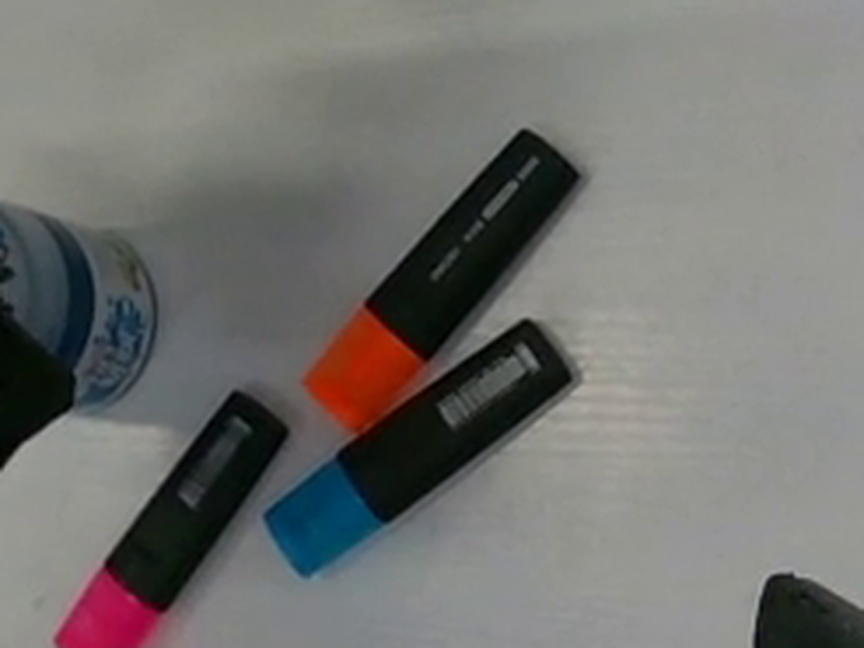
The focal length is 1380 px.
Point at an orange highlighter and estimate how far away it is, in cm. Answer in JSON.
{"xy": [456, 267], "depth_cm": 41.0}
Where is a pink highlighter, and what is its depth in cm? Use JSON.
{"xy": [215, 478], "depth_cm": 43.7}
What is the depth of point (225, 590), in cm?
44.8
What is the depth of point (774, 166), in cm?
39.4
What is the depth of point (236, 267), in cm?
45.2
